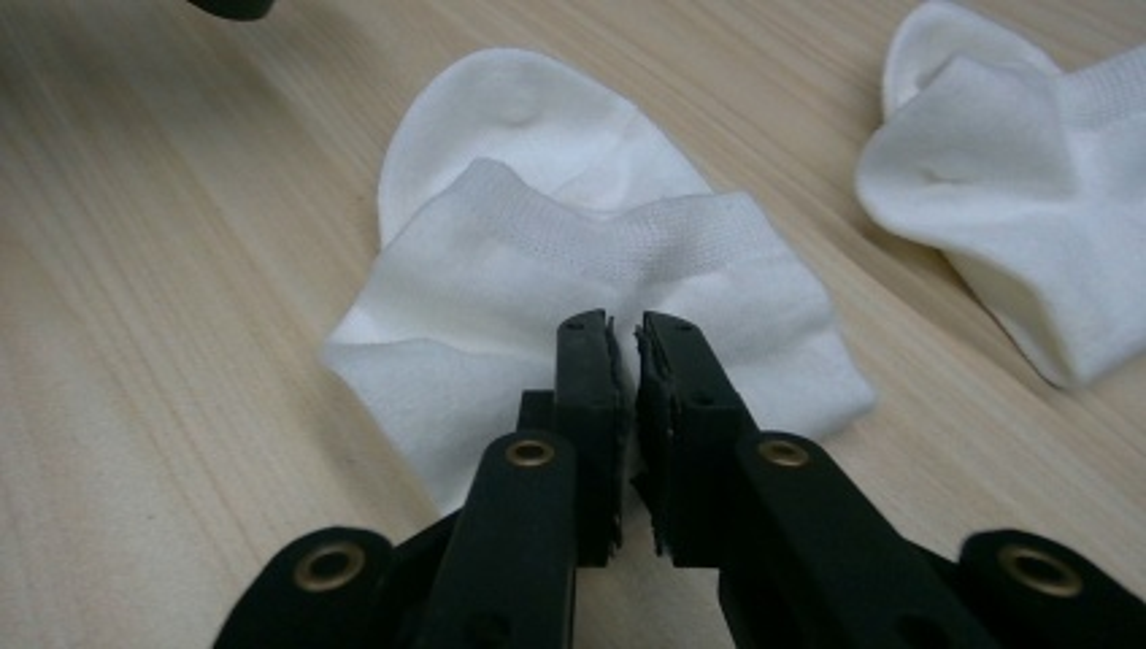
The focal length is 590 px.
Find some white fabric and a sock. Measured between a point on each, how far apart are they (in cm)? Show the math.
White fabric: at (1001, 177), depth ≈ 13.6 cm
Sock: at (506, 260), depth ≈ 9.3 cm
Difference across the image ≈ 11.3 cm
Depth difference = 13.6 - 9.3 = 4.3 cm
Distance = sqrt(difference across the image^2 + depth difference^2) = sqrt(11.3^2 + 4.3^2) = 12.1 cm
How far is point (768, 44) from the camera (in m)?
0.178
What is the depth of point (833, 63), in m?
0.176
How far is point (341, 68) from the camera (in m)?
0.158
